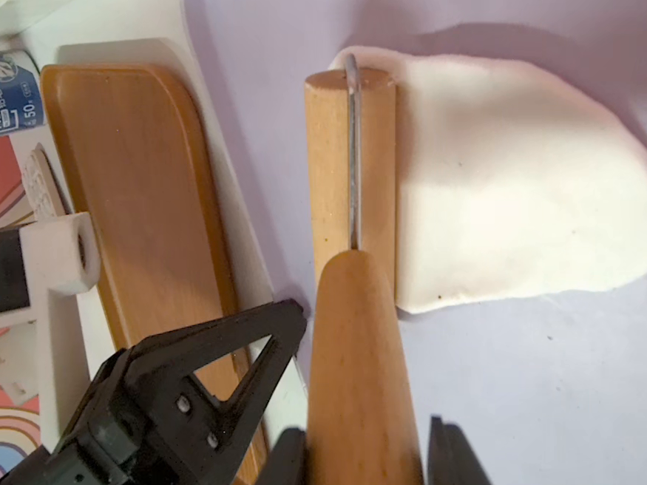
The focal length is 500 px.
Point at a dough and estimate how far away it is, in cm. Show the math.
Position in the image: (520, 188)
Edge pixels: (500, 59), (529, 296)
Apparent size = √((529 − 500)² + (296 − 59)²) = 239 px
True size ≈ 7.3 cm
Distance = focal length × true size ÷ apparent size = 500 × 7.3 ÷ 239 = 15.3 cm
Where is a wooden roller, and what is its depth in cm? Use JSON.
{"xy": [328, 171], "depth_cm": 16.3}
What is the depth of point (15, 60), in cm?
42.8
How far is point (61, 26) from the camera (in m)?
0.376
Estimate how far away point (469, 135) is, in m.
0.163
